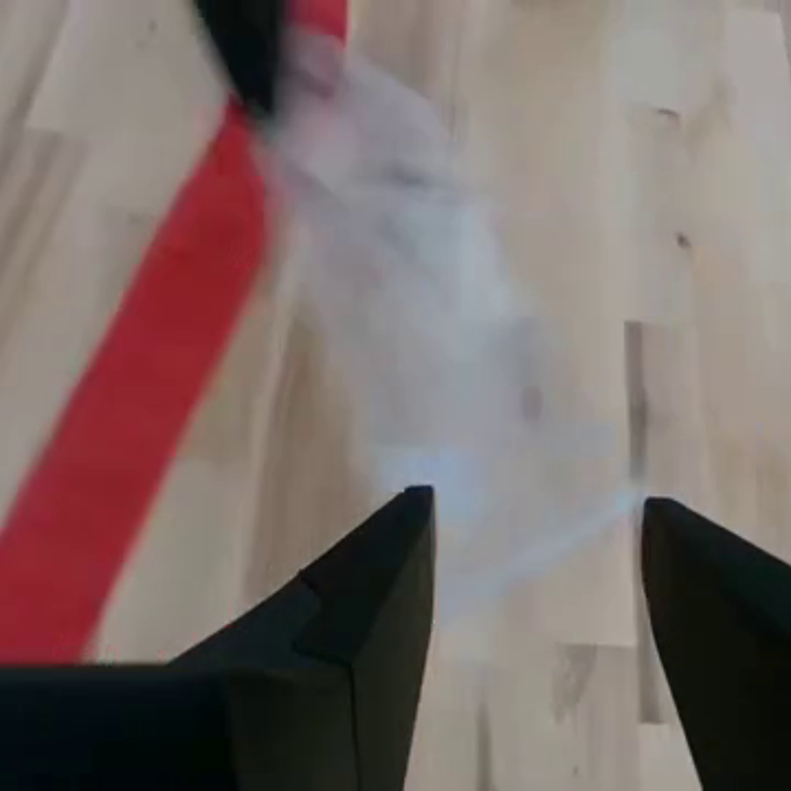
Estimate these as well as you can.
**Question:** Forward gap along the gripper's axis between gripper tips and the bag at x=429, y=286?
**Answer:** 0.260m

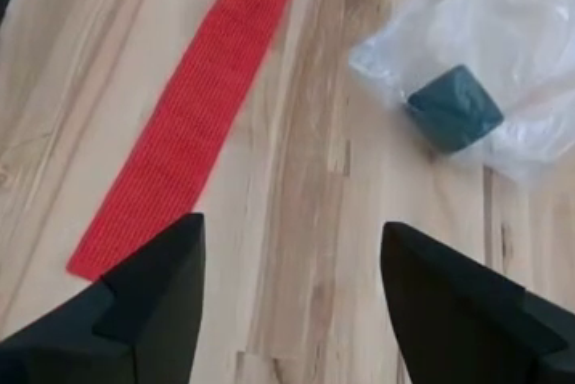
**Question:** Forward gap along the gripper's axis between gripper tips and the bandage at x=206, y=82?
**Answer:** 0.249m

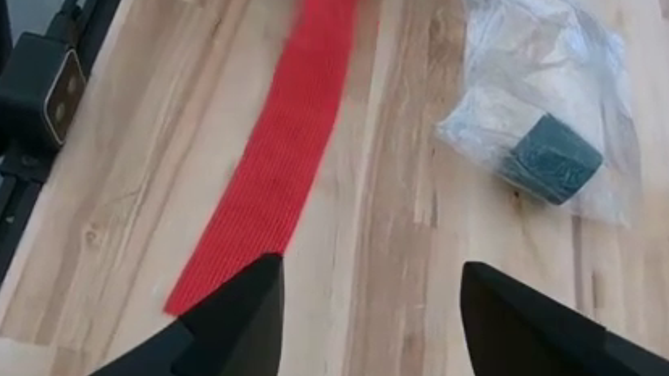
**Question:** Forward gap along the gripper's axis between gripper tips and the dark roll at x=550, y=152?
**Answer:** 0.251m

